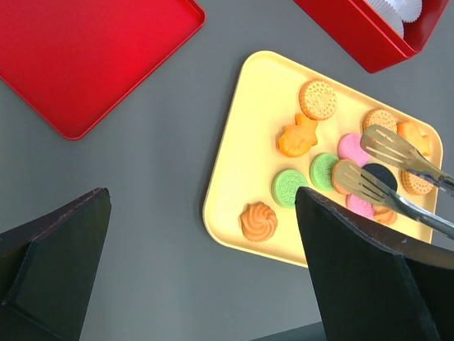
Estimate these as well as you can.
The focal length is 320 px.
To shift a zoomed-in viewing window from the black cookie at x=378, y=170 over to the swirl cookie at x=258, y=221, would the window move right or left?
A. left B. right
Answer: A
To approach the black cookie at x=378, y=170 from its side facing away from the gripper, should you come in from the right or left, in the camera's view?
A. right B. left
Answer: A
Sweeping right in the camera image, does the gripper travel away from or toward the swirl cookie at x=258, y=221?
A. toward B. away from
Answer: A
